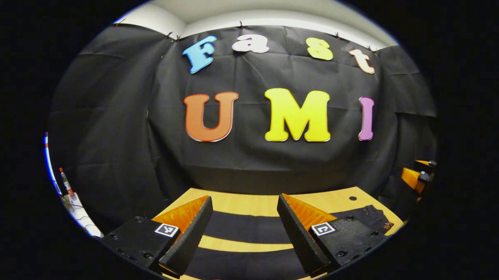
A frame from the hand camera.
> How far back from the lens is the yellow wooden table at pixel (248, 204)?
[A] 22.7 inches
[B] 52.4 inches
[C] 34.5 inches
[A] 22.7 inches
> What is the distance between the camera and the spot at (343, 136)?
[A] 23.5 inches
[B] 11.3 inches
[A] 23.5 inches
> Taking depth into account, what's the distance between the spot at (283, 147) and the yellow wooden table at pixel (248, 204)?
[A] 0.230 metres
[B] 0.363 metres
[B] 0.363 metres
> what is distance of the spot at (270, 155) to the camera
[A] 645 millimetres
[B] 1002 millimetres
[A] 645 millimetres
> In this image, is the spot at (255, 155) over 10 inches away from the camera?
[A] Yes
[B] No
[A] Yes
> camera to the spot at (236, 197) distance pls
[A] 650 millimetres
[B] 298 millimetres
[A] 650 millimetres
